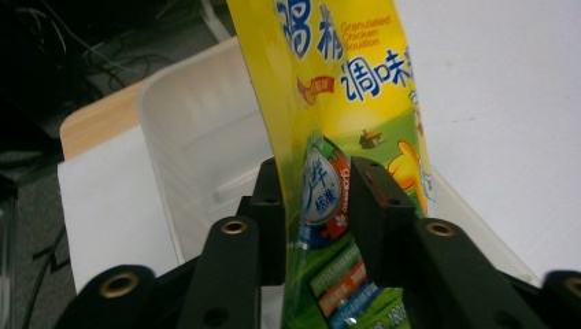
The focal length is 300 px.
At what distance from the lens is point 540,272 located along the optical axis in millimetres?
186

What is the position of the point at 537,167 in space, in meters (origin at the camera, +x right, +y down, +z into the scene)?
(0.188, 0.003, 0.222)

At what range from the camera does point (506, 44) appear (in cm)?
29.3

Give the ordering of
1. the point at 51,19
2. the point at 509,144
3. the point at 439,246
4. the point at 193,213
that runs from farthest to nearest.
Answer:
the point at 51,19, the point at 509,144, the point at 193,213, the point at 439,246

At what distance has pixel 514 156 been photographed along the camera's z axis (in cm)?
22.8

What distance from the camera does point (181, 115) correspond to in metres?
0.21

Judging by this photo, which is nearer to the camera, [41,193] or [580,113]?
[580,113]

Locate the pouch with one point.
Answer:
(336,103)

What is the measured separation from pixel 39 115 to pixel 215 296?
152.5 cm

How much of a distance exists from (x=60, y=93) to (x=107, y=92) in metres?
0.17

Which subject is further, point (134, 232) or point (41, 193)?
point (41, 193)

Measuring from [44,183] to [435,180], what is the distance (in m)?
1.34

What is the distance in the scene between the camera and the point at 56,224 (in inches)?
39.14

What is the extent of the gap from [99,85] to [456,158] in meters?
1.50

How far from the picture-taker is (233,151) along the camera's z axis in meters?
0.24

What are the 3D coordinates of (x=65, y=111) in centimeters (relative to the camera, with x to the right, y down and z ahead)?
(-94.8, -22.1, 124.4)

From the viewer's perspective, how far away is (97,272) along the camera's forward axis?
0.22 metres

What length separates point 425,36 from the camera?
0.31 meters

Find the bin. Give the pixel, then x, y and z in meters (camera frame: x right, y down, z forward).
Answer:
(199, 129), at (-0.069, -0.026, 0.227)
